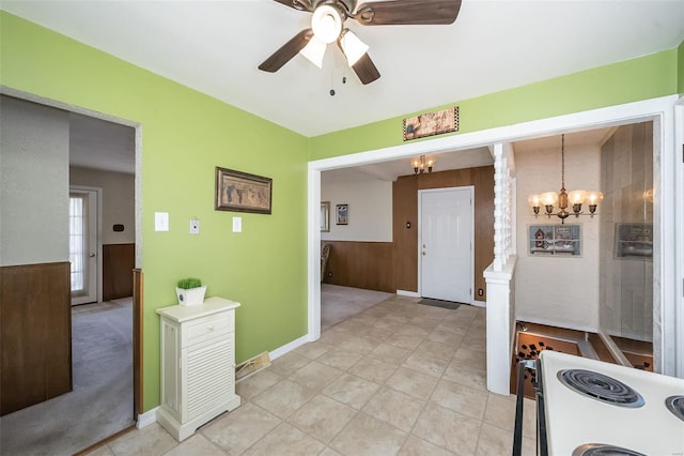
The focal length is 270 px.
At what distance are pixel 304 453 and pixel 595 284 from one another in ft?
14.0

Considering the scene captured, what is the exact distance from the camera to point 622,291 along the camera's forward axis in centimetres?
294

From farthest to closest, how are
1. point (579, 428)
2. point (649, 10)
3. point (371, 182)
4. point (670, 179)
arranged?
point (371, 182), point (670, 179), point (649, 10), point (579, 428)

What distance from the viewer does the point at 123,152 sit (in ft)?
12.8

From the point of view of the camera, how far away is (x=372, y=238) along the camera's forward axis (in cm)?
592

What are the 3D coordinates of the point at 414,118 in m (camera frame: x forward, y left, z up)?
(2.52, -0.67, 1.02)

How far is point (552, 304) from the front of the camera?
393 cm

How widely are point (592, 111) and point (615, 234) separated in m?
2.14

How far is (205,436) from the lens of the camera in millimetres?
1738

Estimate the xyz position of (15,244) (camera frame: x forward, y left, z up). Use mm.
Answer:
(2006, 2426, -123)

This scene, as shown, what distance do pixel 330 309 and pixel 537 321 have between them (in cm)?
313

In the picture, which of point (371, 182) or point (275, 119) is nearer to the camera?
point (275, 119)

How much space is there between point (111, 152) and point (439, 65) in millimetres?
4495

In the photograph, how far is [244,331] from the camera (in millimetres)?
2539

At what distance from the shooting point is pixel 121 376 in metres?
2.44

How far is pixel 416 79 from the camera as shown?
6.55 ft

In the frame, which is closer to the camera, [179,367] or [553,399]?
[553,399]

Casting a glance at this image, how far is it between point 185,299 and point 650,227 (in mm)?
3707

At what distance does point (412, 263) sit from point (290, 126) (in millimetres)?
3632

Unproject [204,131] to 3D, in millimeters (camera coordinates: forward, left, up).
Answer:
(2223, 1131, 796)

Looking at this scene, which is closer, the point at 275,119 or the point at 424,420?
the point at 424,420

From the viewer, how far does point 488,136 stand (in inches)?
85.6

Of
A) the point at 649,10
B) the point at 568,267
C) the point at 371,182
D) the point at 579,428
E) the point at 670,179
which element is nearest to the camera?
the point at 579,428
